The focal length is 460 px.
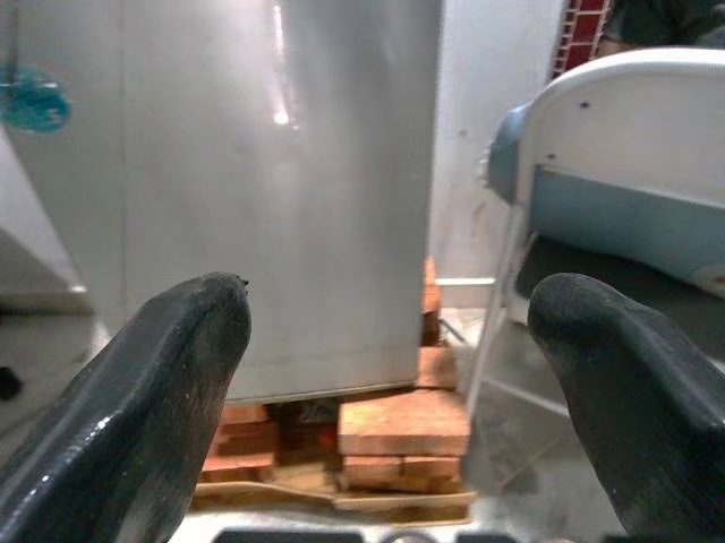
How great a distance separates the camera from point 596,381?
0.08 metres

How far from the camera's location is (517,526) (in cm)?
81.7

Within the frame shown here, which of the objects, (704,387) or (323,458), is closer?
(704,387)

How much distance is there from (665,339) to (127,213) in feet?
1.86

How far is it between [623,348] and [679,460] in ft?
0.06

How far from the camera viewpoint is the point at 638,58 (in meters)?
0.41

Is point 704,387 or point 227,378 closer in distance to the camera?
point 704,387

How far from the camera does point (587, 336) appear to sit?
83mm

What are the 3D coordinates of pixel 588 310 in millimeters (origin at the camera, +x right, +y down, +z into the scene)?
(41, 7, 83)

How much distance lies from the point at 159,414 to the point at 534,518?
941 mm

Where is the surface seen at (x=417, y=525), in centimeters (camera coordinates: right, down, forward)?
(9.6, 45.9, 81.9)

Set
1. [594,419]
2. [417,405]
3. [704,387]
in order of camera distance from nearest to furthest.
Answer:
[704,387]
[594,419]
[417,405]

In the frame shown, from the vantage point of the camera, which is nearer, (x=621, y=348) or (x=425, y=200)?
(x=621, y=348)

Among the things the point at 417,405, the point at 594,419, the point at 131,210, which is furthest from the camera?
the point at 417,405

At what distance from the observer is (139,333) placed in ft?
0.23

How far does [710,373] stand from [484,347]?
737mm

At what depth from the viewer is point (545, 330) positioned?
0.10m

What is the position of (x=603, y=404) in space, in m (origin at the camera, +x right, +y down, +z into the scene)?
(0.041, 0.023, 0.078)

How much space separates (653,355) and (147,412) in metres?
0.07

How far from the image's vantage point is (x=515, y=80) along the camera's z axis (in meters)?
0.92

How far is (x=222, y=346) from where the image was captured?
85 millimetres

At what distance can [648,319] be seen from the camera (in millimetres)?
74
